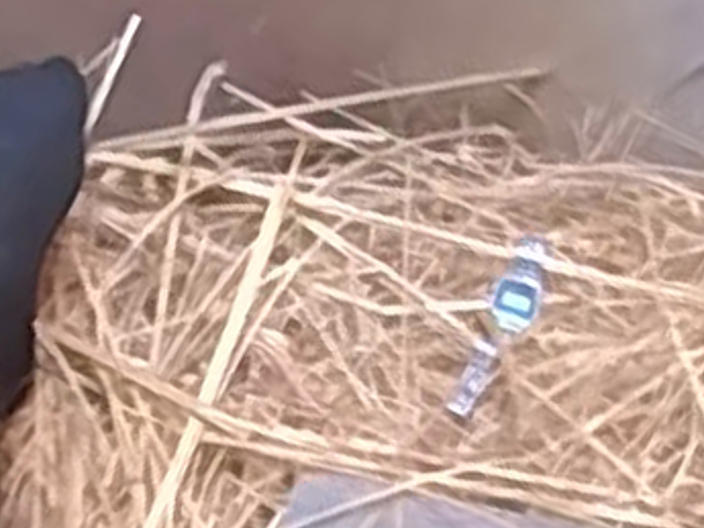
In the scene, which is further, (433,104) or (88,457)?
(433,104)

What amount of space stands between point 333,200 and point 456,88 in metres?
0.138

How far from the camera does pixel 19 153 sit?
97.9 cm

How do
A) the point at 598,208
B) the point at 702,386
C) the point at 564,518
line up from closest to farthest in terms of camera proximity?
the point at 564,518 → the point at 702,386 → the point at 598,208

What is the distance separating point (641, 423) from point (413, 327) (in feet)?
0.530

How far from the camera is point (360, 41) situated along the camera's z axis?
1.101 metres

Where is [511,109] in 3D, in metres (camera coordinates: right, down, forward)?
(0.118, -0.115, 1.108)

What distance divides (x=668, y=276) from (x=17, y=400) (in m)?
0.445

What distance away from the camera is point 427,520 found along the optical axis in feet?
2.699

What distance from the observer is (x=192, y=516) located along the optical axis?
0.914 m

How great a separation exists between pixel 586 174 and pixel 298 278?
0.226 meters

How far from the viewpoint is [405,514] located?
83.0cm

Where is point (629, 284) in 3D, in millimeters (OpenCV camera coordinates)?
(182, 13, 970)

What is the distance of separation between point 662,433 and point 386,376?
7.07 inches

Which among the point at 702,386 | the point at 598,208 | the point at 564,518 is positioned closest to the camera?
the point at 564,518

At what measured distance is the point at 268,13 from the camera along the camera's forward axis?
1.096m

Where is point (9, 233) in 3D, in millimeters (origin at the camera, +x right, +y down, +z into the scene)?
(-219, -19, 962)

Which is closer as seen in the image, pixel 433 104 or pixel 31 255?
pixel 31 255

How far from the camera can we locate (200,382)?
38.51 inches

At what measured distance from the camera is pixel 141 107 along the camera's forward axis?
1.129 metres

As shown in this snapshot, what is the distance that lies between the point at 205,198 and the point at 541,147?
0.254m

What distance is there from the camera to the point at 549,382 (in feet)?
3.069

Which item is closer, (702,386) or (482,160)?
(702,386)
